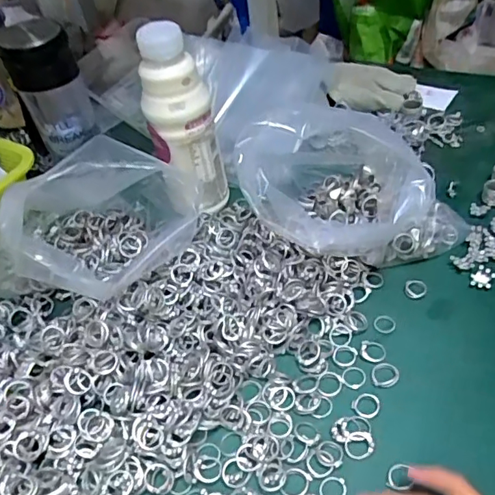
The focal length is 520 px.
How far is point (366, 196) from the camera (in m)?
0.417
